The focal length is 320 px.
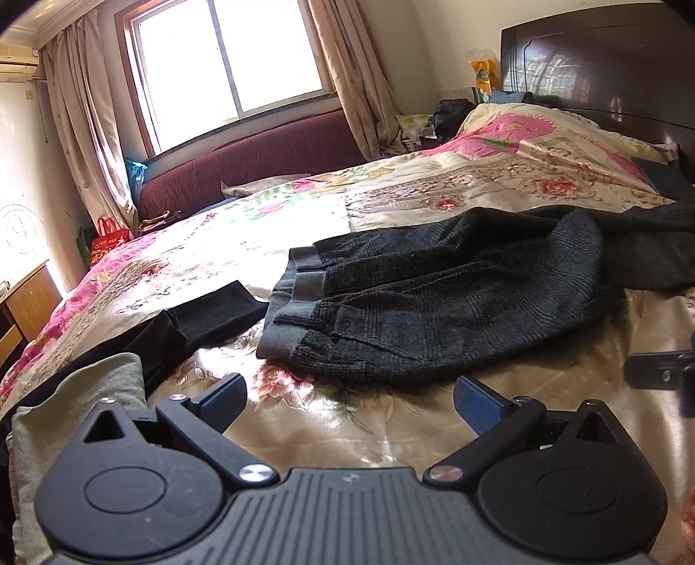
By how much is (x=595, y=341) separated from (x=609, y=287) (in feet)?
0.19

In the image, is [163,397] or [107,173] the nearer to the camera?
[163,397]

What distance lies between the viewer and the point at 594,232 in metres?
0.30

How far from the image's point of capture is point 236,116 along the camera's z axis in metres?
2.00

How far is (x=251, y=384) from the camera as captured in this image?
27.2 centimetres

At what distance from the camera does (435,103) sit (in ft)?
6.60

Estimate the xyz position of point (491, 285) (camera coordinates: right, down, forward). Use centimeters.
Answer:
(15.4, -1.7, 32.8)

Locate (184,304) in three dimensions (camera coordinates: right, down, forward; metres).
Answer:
(-0.238, 0.004, 0.428)

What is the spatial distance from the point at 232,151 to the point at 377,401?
2.14m

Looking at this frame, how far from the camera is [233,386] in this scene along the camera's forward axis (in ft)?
0.41

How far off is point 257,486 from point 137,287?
655 mm

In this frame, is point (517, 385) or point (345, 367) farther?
point (345, 367)

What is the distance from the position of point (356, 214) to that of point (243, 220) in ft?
1.21

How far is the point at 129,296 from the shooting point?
1.731 ft

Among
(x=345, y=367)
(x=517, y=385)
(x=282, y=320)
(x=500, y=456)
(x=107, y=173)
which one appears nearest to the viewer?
(x=500, y=456)

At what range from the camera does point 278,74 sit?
1921 mm

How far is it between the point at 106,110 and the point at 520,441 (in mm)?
2699

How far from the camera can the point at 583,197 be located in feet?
1.65

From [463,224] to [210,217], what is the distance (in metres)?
0.94

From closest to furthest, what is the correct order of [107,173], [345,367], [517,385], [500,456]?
1. [500,456]
2. [517,385]
3. [345,367]
4. [107,173]

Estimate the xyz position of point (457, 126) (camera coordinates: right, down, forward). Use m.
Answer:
(0.534, -0.866, 1.375)

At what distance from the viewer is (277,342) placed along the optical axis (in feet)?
0.96

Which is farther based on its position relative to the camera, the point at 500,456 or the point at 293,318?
the point at 293,318
